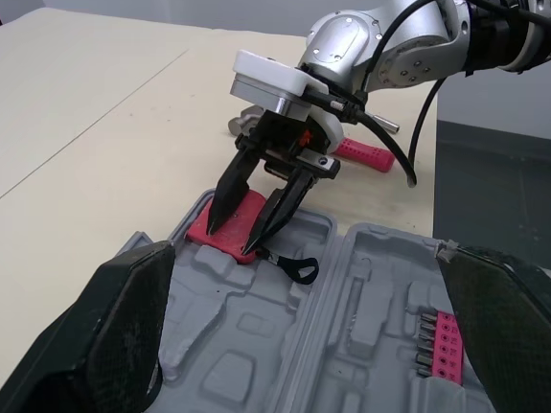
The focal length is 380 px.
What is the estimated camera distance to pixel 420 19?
0.26 meters

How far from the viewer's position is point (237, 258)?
0.28m

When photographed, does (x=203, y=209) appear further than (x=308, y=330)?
Yes

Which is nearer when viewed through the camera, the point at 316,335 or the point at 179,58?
the point at 316,335

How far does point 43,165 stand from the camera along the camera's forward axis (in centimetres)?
39.7

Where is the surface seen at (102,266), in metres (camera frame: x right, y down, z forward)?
(-0.035, 0.012, 0.075)

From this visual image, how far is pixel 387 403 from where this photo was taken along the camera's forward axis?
0.21 metres

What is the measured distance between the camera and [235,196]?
0.29 metres

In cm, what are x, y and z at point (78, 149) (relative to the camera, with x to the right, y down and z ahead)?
(-22.0, -6.3, 41.8)

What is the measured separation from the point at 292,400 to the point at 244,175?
0.16 metres

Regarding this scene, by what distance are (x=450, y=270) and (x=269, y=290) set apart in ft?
0.60

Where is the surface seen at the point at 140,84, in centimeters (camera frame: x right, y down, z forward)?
(-19.0, -17.1, 53.0)

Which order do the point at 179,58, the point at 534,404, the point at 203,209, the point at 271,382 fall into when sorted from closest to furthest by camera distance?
the point at 534,404 < the point at 271,382 < the point at 203,209 < the point at 179,58

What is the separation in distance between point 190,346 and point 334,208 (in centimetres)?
17.9

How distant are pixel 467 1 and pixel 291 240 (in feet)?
0.69

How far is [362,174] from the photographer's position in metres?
0.38

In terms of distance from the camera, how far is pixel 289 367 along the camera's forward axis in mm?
213

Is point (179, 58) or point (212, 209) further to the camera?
point (179, 58)

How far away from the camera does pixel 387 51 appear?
264 mm

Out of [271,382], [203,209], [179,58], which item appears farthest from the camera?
[179,58]

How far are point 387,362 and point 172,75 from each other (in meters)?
0.48

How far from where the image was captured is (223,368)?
0.739 feet

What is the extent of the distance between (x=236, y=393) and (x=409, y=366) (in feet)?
0.35
